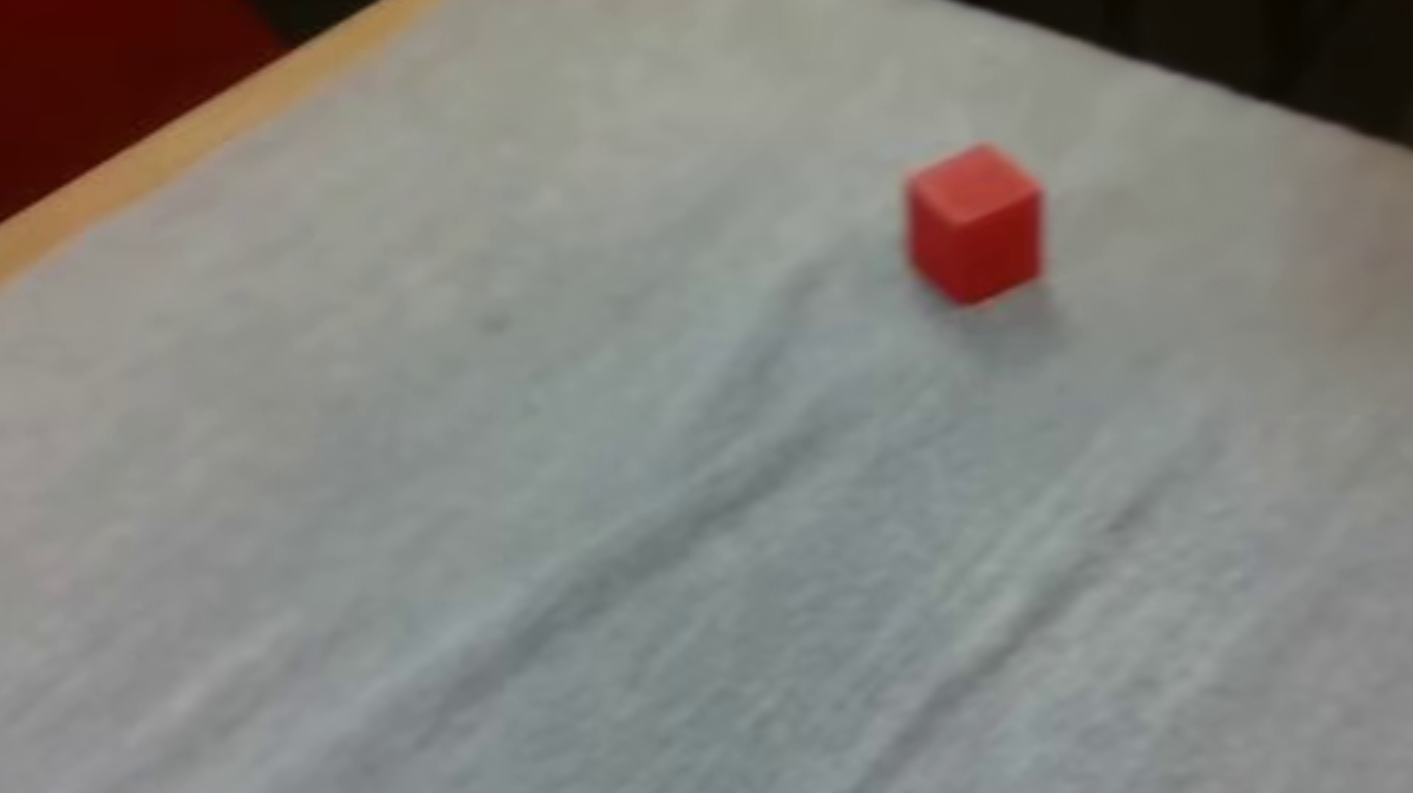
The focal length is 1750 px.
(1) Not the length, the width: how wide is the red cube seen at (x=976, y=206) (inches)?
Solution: 1.6
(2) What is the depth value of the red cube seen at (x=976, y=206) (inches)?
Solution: 19.2
